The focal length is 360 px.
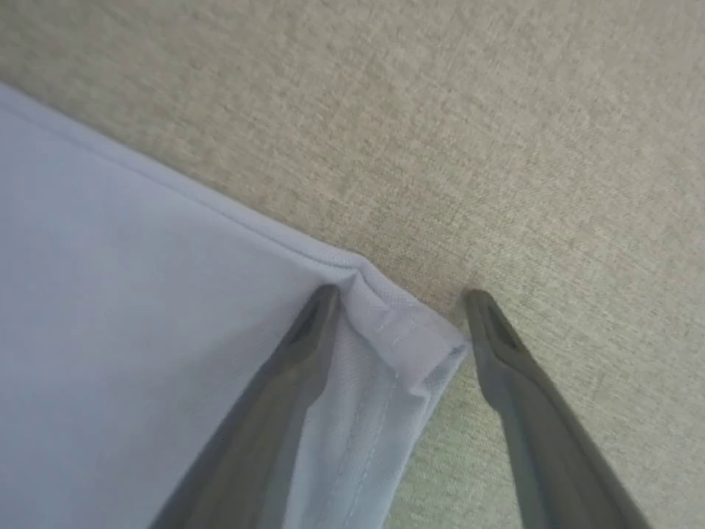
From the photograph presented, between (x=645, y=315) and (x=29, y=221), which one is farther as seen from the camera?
(x=645, y=315)

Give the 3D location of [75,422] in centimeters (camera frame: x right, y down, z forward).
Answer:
(-6.4, 3.7, 8.8)

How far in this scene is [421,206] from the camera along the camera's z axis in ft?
0.30

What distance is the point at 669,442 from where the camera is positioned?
0.380 feet

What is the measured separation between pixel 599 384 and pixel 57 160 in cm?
15.5

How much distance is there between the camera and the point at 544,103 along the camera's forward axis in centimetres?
9.3

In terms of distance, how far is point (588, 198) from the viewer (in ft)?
0.32

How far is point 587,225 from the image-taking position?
99 mm

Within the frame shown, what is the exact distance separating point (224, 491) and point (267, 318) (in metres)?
0.04

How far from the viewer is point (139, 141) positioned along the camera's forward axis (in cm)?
8.0

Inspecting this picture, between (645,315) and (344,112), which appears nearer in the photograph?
(344,112)

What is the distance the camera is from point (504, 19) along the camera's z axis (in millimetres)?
89

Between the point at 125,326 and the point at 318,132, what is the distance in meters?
0.06

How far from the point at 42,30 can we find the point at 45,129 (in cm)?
1.9

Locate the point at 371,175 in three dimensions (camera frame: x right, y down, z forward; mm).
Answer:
(5, -22, 88)

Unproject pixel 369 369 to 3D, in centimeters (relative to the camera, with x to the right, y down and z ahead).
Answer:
(0.5, 2.8, 9.6)

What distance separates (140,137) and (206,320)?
0.141ft

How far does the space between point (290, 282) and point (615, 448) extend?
0.391 feet

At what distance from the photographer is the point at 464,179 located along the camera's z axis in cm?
9.2

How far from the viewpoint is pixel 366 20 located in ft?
0.28
